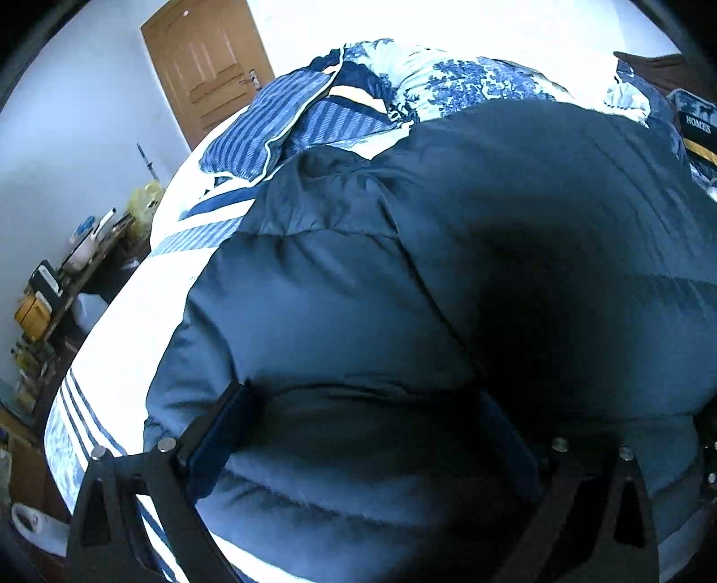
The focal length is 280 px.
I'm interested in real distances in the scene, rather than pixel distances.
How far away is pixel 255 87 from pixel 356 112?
4.811 feet

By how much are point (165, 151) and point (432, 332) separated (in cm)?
252.8

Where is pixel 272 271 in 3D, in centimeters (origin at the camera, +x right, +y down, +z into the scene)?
(-3.8, -1.6, 11.3)

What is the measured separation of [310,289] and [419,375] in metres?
0.053

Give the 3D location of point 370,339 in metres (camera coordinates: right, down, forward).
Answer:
(0.004, 0.011, 0.099)

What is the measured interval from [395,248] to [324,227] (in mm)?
35

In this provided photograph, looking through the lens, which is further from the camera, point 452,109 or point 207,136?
point 207,136

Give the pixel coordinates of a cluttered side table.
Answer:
(58, 287)

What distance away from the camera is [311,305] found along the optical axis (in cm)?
10.5

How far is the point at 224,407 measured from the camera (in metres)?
0.083

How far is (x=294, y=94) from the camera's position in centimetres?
54.8

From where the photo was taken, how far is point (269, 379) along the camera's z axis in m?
0.104

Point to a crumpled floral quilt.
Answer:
[471, 81]

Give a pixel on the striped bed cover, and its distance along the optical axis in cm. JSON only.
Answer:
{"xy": [135, 323], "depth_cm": 31.7}

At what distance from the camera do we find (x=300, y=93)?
54.7 cm

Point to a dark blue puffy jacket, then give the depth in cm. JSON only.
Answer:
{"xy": [403, 269], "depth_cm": 10.9}

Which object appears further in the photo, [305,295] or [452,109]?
[452,109]

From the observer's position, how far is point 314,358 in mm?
101

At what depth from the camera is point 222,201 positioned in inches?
22.56

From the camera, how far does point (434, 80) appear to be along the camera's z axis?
484 mm

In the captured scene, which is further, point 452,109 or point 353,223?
point 452,109
